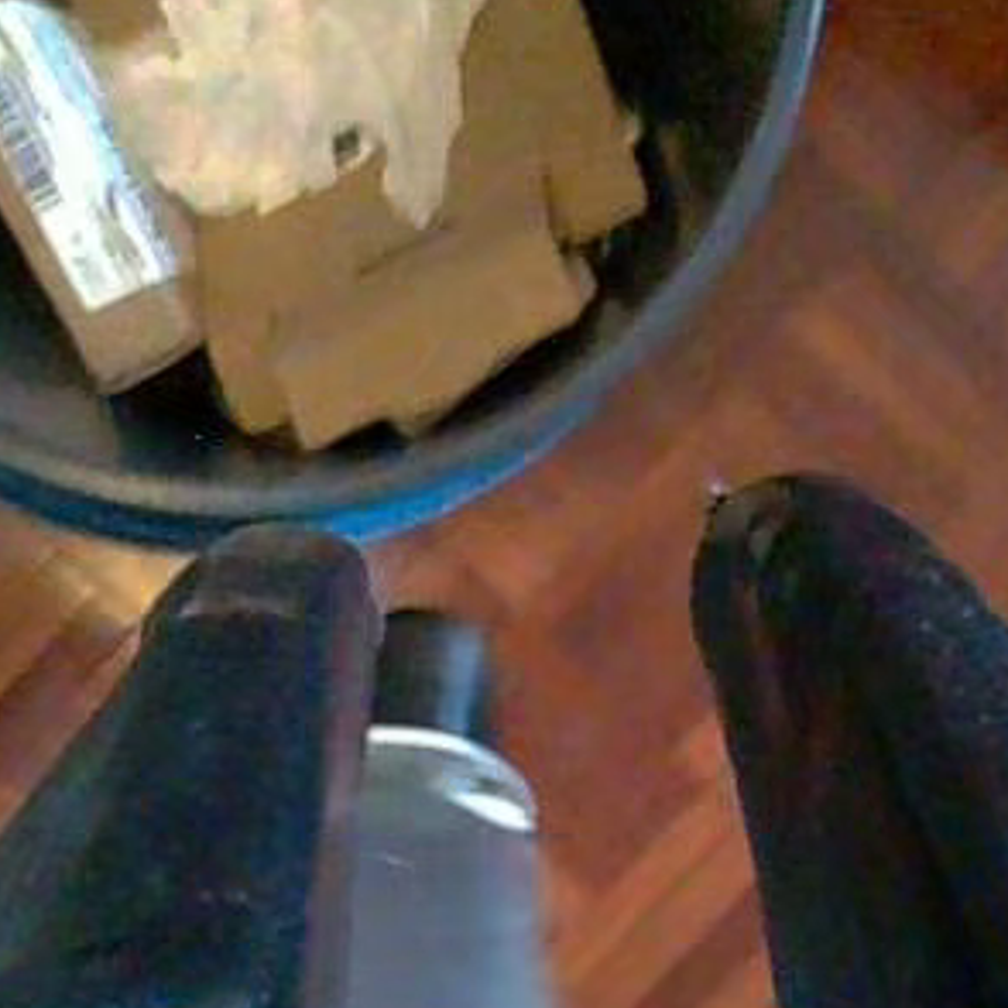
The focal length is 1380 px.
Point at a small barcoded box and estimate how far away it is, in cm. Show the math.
Pixel: (53, 152)
Edge pixels: (3, 214), (123, 147)
Apparent size = √((123 - 3)² + (214 - 147)²) = 137 px
Physical size ≈ 4.6 cm
Depth = focal length · physical size / apparent size = 1380 · 4.6 / 137 = 46.3 cm
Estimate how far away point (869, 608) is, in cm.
7.4
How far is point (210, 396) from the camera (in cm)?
48.7
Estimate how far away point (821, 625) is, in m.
0.078
